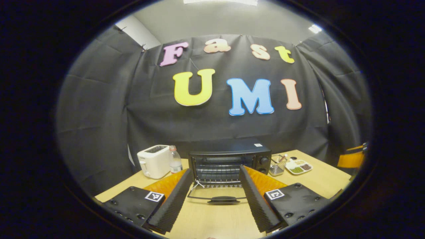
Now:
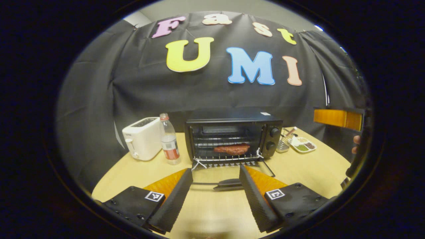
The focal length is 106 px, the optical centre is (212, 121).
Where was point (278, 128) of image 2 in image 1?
[267, 157]
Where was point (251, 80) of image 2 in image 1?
[251, 111]
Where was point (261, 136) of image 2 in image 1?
[252, 165]
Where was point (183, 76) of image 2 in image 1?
[189, 108]
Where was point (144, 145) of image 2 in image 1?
[155, 167]
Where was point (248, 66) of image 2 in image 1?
[248, 97]
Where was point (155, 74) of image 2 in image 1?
[164, 105]
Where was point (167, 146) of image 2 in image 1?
[174, 170]
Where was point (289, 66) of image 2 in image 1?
[287, 90]
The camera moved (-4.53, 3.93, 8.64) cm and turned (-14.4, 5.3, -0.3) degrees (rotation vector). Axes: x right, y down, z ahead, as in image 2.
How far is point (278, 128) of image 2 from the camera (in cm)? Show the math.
In image 1: (267, 157)
Lens distortion: too large to triangulate
Estimated depth ≈ 30.4 cm
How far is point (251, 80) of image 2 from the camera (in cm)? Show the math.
In image 1: (251, 111)
Lens distortion: too large to triangulate
Estimated depth ≈ 62.4 cm
